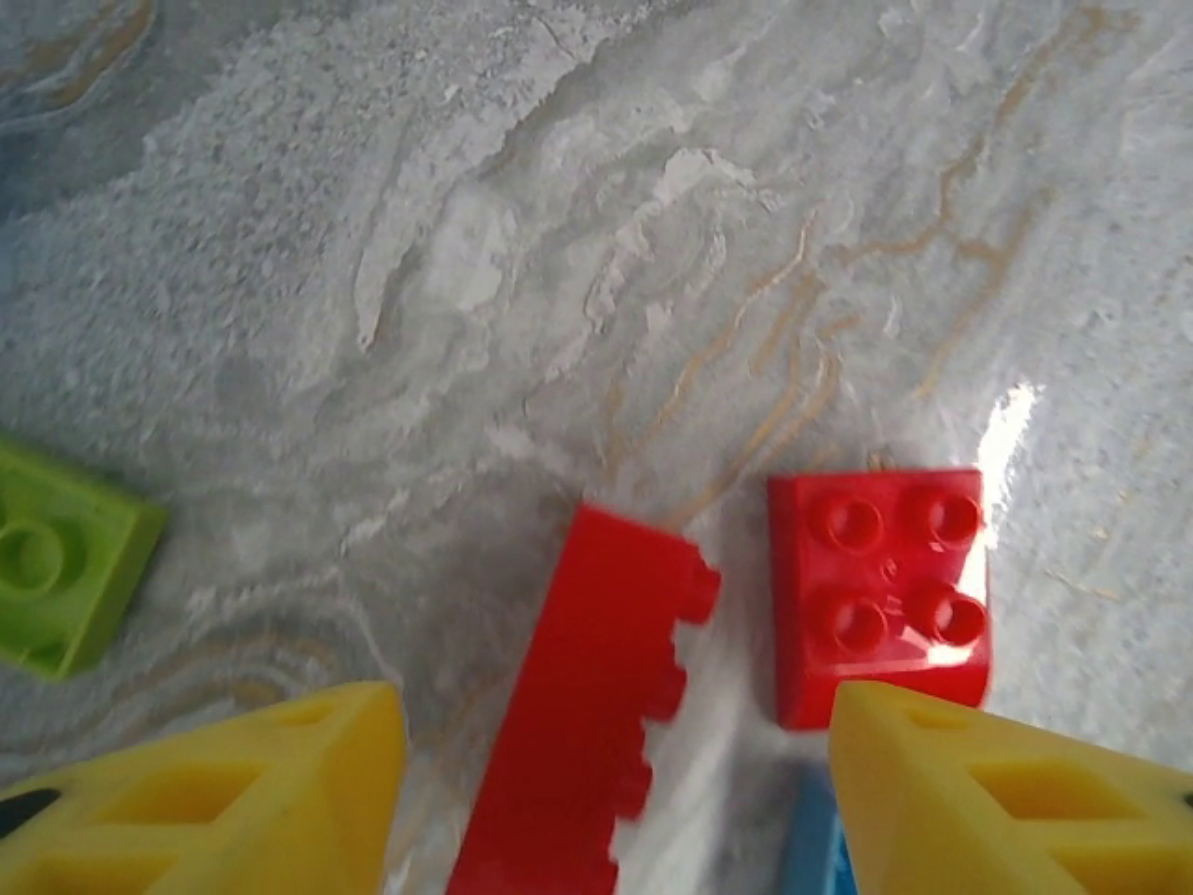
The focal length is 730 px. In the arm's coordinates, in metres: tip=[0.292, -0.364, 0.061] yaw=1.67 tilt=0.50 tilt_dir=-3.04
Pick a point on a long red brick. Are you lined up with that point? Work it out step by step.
Long red brick: at (578, 728)
Where the gripper would land: (616, 694)
Error right in the picture ≈ -0.006 m
Error up in the picture ≈ -0.005 m
Picture right, in the arm's axes = (cos(yaw), sin(yaw)) = (cos(1.67), sin(1.67)) = (-0.099, 0.995)
Picture up, in the arm's axes = (-sin(yaw), cos(yaw)) = (-0.995, -0.099)
Move = error right × picture right + error up × picture up = -0.006 × (-0.099, 0.995) + (-0.005) × (-0.995, -0.099) = (0.006, -0.005) m
Target = tip + move = (0.292, -0.364) + (0.006, -0.005) = (0.298, -0.369) m
Length of the move = √(0.006² + (-0.005)²) = 0.008 m
Lined up (within 0.02 m)? 0.008 < 0.02, so yes
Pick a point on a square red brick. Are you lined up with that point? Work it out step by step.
Square red brick: at (880, 593)
Where the gripper would land: (616, 694)
Error right in the picture ≈ 0.043 m
Error up in the picture ≈ 0.012 m
Picture right, in the arm's axes = (cos(yaw), sin(yaw)) = (cos(1.67), sin(1.67)) = (-0.099, 0.995)
Picture up, in the arm's axes = (-sin(yaw), cos(yaw)) = (-0.995, -0.099)
Move = error right × picture right + error up × picture up = 0.043 × (-0.099, 0.995) + 0.012 × (-0.995, -0.099) = (-0.016, 0.042) m
Target = tip + move = (0.292, -0.364) + (-0.016, 0.042) = (0.276, -0.322) m
Length of the move = √((-0.016)² + 0.042²) = 0.045 m
Lined up (within 0.02 m)? 0.045 ≥ 0.02, so no
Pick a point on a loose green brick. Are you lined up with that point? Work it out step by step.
Loose green brick: at (56, 556)
Where the gripper would land: (616, 694)
Error right in the picture ≈ -0.098 m
Error up in the picture ≈ 0.019 m
Picture right, in the arm's axes = (cos(yaw), sin(yaw)) = (cos(1.67), sin(1.67)) = (-0.099, 0.995)
Picture up, in the arm's axes = (-sin(yaw), cos(yaw)) = (-0.995, -0.099)
Move = error right × picture right + error up × picture up = -0.098 × (-0.099, 0.995) + 0.019 × (-0.995, -0.099) = (-0.009, -0.099) m
Target = tip + move = (0.292, -0.364) + (-0.009, -0.099) = (0.283, -0.463) m
Length of the move = √((-0.009)² + (-0.099)²) = 0.099 m
Lined up (within 0.02 m)? 0.099 ≥ 0.02, so no
